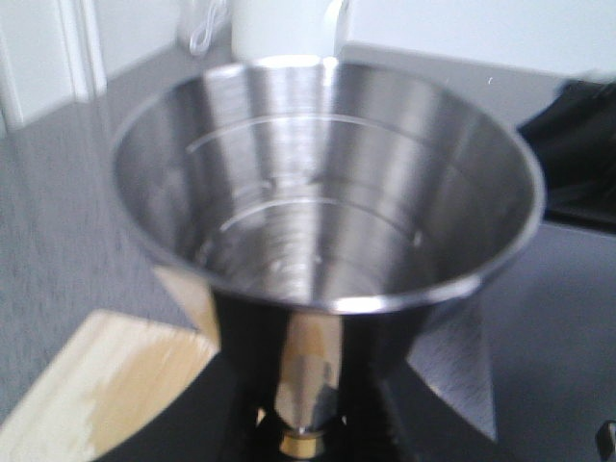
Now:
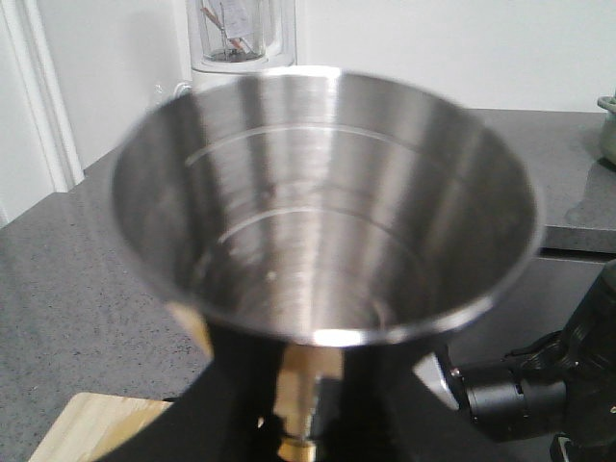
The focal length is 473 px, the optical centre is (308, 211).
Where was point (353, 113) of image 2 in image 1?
moved
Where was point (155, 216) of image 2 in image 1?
moved
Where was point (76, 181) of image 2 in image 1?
[97, 94]
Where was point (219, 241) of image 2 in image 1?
moved
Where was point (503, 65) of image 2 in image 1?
[564, 31]
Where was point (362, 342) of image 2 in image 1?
moved
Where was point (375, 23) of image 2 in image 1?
out of view
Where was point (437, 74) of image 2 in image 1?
[491, 32]
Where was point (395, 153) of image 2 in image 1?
moved
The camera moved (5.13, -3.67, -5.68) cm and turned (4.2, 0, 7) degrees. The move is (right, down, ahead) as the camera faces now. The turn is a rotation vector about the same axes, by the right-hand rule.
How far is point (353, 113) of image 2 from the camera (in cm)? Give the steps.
In image 1: it moved, so can't triangulate
Depth by eye: about 11.2 cm
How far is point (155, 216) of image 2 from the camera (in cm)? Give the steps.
In image 1: it moved, so can't triangulate
Depth by eye: about 9.0 cm
